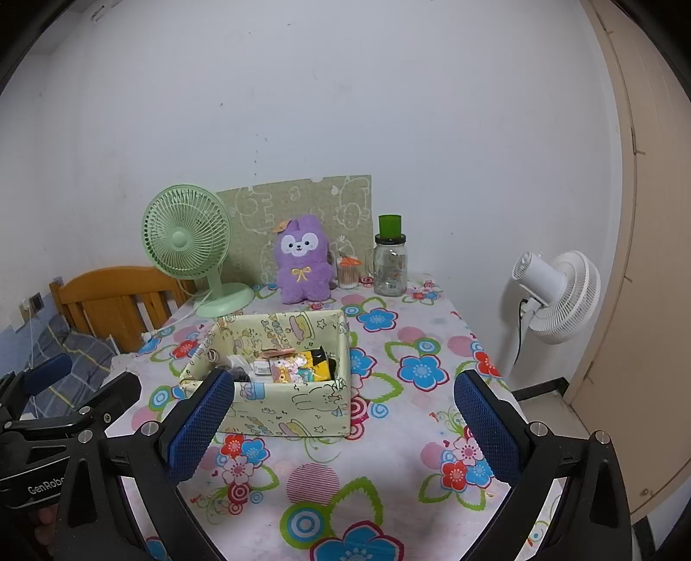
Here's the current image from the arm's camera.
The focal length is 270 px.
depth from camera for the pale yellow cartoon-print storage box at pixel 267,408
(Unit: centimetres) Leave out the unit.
26
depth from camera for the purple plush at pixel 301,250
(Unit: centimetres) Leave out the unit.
61
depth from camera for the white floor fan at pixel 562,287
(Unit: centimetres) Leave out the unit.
55
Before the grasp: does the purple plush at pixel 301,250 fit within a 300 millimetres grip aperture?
Yes.
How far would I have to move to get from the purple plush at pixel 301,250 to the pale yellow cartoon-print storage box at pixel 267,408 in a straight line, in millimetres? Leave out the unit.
421
